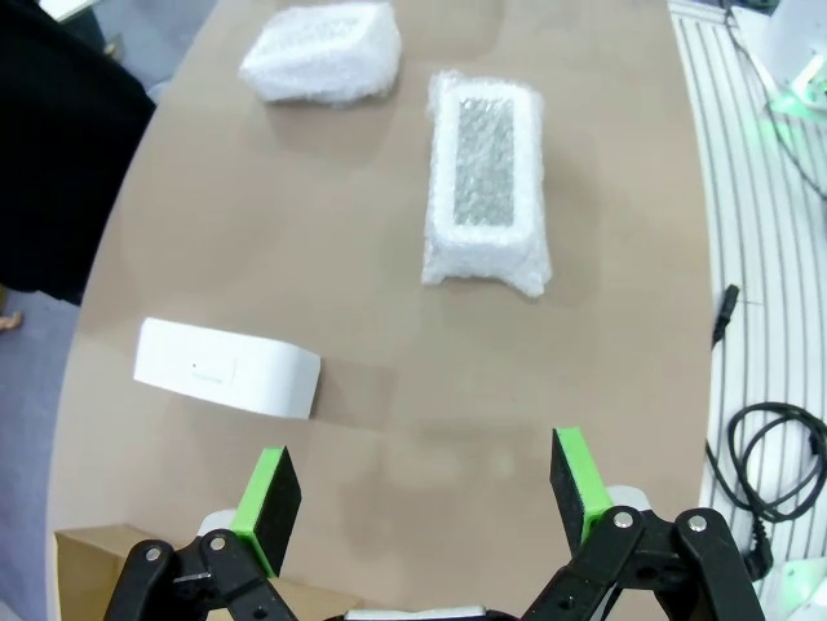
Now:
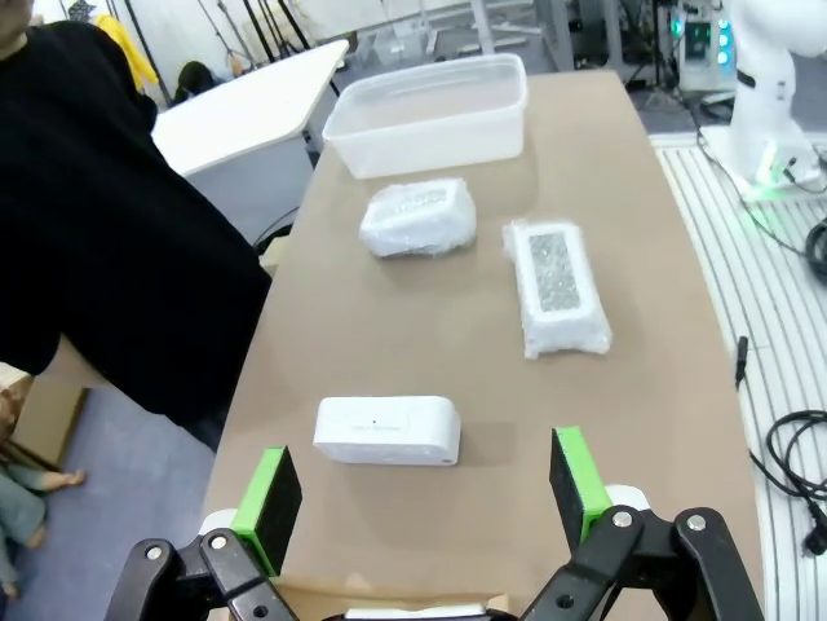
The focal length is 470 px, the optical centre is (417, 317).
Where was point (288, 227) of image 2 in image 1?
hidden
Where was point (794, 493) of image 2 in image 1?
[741, 505]
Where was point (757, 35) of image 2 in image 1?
out of view
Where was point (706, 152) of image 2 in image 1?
[733, 35]
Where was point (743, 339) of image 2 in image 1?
[733, 288]
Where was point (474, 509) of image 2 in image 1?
[326, 479]
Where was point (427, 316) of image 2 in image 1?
[309, 192]
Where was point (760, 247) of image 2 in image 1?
[778, 173]
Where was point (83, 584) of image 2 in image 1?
[21, 431]
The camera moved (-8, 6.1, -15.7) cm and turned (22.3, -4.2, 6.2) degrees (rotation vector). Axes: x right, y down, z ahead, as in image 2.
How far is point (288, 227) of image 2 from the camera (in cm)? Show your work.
In image 1: hidden, so can't triangulate
Depth by eye ~ 225.8 cm
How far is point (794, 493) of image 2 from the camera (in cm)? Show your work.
In image 1: (741, 505)
Lens distortion: too large to triangulate
Depth by eye ~ 40.5 cm
